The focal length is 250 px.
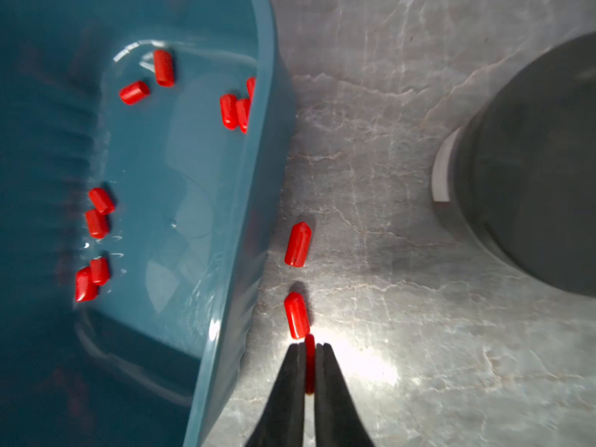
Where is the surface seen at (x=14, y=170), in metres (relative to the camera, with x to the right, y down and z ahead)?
(-0.165, -0.029, 0.151)

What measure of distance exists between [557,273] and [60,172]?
0.835ft

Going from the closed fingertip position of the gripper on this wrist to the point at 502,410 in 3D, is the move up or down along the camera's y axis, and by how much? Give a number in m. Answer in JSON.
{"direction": "down", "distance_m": 0.042}

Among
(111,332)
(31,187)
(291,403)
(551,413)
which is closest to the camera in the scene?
(291,403)

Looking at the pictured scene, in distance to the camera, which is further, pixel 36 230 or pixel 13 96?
pixel 36 230

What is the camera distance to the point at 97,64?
167 mm

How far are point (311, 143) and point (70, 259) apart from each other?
7.47 inches

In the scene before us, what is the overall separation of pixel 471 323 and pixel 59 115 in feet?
0.877

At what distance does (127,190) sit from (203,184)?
0.062 metres

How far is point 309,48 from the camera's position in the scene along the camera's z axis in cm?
14.0

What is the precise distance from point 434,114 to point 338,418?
0.131 meters

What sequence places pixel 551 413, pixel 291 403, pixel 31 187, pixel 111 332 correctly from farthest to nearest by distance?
1. pixel 111 332
2. pixel 31 187
3. pixel 551 413
4. pixel 291 403

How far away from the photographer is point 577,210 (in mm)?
67

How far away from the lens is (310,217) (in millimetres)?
148

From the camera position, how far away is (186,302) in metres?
0.174

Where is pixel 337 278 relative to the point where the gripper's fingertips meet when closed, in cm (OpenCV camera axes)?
(1.9, -1.9, 5.0)

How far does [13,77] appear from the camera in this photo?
14.0 cm

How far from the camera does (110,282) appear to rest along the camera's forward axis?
0.624 feet

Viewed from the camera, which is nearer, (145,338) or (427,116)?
(427,116)

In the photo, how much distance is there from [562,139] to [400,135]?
0.071 m

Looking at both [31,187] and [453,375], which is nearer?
[453,375]

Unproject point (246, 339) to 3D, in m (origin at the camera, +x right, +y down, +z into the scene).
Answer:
(-0.033, 0.070, 0.166)

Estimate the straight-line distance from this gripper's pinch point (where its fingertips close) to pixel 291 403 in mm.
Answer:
30

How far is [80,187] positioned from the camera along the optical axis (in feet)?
0.593

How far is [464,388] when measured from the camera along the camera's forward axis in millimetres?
132

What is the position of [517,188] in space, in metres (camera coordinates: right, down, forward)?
(0.064, -0.010, 0.070)

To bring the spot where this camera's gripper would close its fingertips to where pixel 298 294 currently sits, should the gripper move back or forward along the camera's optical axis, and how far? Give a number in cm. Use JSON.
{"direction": "forward", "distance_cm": 5.3}
